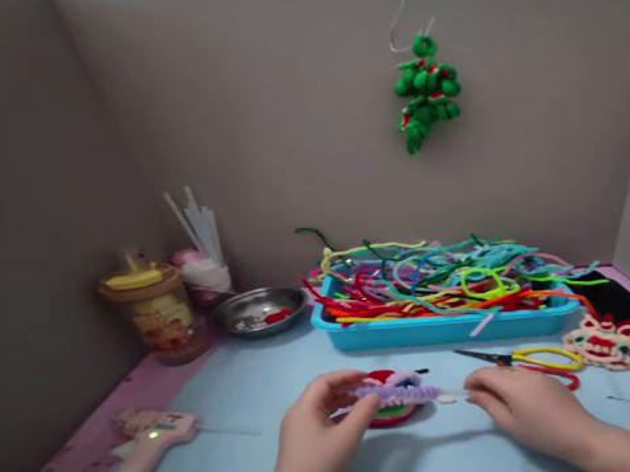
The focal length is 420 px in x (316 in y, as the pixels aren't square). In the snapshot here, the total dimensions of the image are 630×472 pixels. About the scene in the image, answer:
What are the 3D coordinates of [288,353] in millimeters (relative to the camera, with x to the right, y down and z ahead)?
(-35, 224, 609)

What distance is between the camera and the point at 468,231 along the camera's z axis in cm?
71.6

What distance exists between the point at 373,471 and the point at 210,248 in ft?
1.662

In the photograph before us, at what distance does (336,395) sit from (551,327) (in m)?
0.339

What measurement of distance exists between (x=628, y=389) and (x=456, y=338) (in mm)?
225

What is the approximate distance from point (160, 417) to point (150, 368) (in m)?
0.148

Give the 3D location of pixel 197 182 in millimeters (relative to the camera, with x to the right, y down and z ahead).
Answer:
(-172, -108, 728)

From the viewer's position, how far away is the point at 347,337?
22.76 inches

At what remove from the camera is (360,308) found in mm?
588

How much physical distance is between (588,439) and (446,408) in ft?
0.579

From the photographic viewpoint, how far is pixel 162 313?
590 millimetres

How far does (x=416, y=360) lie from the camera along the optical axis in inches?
20.47

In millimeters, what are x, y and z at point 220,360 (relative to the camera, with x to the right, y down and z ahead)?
(-127, 235, 622)

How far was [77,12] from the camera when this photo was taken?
24.42 inches

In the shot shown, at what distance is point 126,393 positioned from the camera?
22.96 inches

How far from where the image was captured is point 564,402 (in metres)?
0.305

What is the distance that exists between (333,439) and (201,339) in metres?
0.373

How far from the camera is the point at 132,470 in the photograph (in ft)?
1.392
